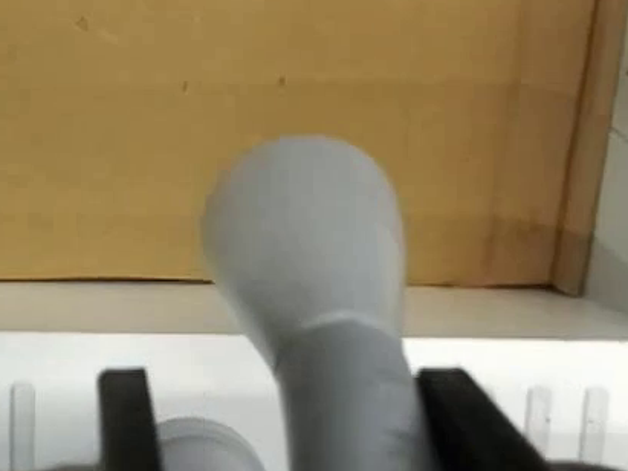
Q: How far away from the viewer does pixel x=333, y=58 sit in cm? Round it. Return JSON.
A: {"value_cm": 44}
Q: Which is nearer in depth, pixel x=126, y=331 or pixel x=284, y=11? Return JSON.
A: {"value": "pixel x=126, y=331"}
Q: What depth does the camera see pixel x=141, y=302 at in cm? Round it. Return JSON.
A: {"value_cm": 39}
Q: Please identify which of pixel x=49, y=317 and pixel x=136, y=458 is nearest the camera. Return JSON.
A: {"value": "pixel x=136, y=458"}
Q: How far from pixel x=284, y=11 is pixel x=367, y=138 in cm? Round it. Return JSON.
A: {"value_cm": 6}
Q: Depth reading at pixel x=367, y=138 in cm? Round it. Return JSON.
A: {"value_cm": 45}
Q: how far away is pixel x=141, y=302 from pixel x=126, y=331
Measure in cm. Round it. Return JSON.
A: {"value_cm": 5}
